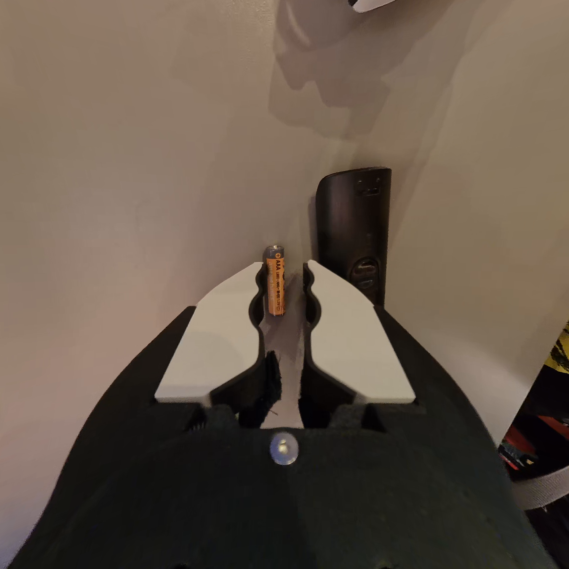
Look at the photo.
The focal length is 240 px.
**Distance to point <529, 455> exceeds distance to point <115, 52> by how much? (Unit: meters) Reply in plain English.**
My estimate is 0.308 meters.

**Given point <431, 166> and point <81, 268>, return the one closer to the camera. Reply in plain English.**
Point <81, 268> sits closer.

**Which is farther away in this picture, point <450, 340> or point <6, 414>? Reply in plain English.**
My answer is point <450, 340>.

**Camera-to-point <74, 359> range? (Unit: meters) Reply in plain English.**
About 0.136 meters.

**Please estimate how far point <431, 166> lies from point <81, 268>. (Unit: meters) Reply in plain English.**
Straight line: 0.208 meters.

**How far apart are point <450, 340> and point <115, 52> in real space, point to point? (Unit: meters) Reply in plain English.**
Around 0.284 meters, point to point.

